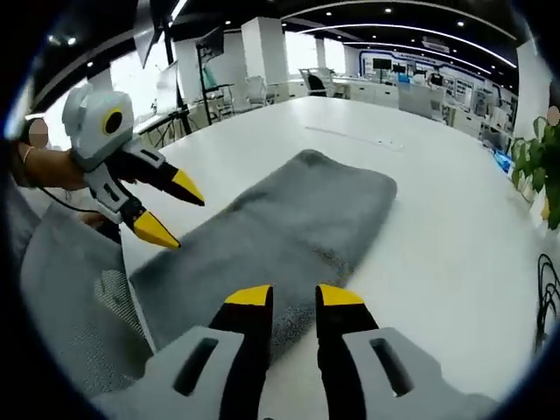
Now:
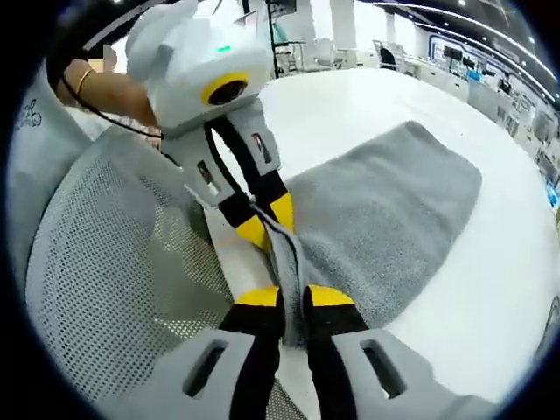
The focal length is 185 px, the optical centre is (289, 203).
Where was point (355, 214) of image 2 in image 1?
[227, 269]
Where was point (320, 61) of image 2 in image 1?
[252, 100]
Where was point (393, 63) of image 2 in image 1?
[322, 88]
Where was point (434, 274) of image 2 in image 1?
hidden
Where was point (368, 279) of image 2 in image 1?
hidden
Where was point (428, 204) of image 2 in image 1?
[313, 240]
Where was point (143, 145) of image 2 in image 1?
[73, 221]
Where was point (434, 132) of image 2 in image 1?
[344, 151]
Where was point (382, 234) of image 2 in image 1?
[253, 285]
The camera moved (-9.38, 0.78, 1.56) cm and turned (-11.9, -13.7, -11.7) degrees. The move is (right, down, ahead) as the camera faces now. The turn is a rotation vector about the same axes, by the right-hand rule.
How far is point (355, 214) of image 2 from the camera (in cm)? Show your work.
In image 1: (227, 269)
Lens distortion: too large to triangulate
Depth by eye ≈ 17.7 cm
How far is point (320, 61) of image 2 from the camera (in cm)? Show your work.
In image 1: (252, 100)
Lens distortion: too large to triangulate
Depth by eye ≈ 251.3 cm
